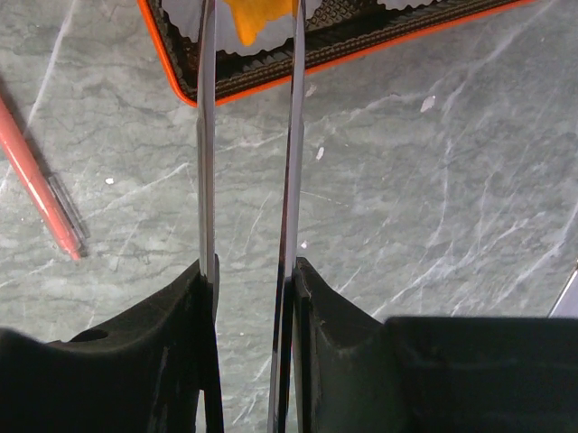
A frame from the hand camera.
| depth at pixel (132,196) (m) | 0.23 |
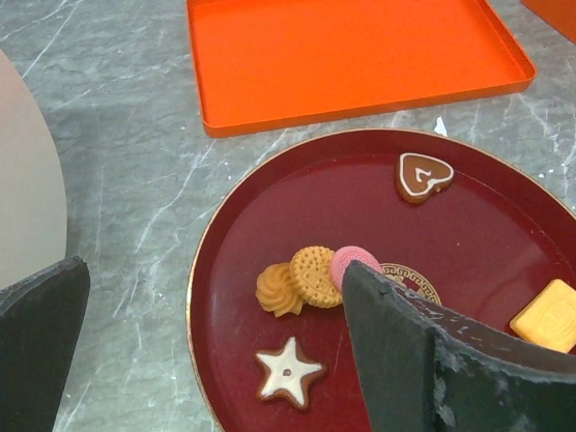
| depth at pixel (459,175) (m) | 0.40 |
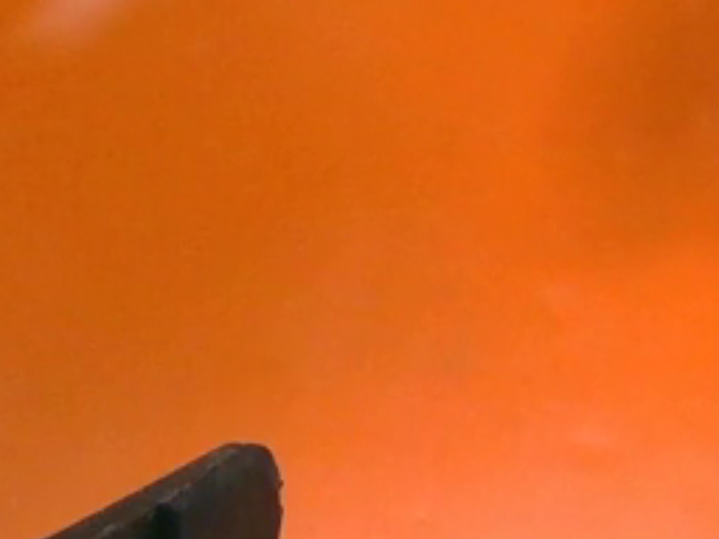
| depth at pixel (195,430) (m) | 0.26 |
